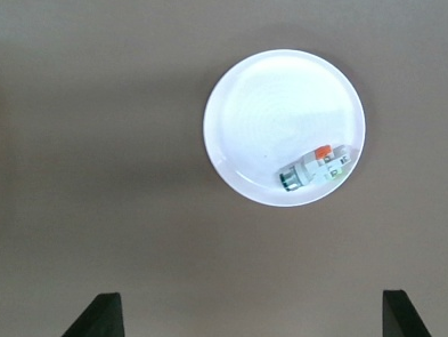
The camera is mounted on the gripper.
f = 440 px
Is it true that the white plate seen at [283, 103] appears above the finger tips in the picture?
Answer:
Yes.
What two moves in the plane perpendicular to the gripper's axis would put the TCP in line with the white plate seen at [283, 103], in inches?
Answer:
The alignment correction needed for the white plate seen at [283, 103] in the gripper frame is 0.6 in right and 2.4 in up.
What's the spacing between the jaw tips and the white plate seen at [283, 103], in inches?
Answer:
Around 14.2 in to the white plate seen at [283, 103].
